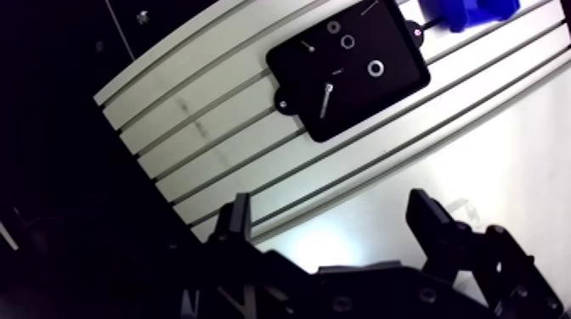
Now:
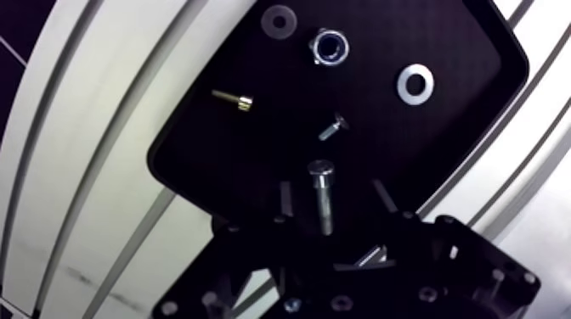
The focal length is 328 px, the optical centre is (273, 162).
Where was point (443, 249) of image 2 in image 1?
on the gripper
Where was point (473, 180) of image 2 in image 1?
[395, 127]
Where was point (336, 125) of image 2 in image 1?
[340, 71]
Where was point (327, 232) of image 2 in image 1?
[322, 115]
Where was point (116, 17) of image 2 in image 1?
out of view
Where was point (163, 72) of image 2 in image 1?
[284, 27]
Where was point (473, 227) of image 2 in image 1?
[392, 157]
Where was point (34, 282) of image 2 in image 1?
[144, 103]
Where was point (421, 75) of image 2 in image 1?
[379, 66]
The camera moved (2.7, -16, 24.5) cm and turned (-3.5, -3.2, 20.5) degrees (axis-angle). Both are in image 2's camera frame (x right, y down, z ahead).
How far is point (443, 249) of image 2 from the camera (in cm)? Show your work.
In image 1: it moves with the camera, so can't triangulate
Estimated depth ~ 12.3 cm
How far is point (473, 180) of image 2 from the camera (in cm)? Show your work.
In image 1: (395, 127)
Lens distortion: too large to triangulate
Estimated depth ~ 20.8 cm
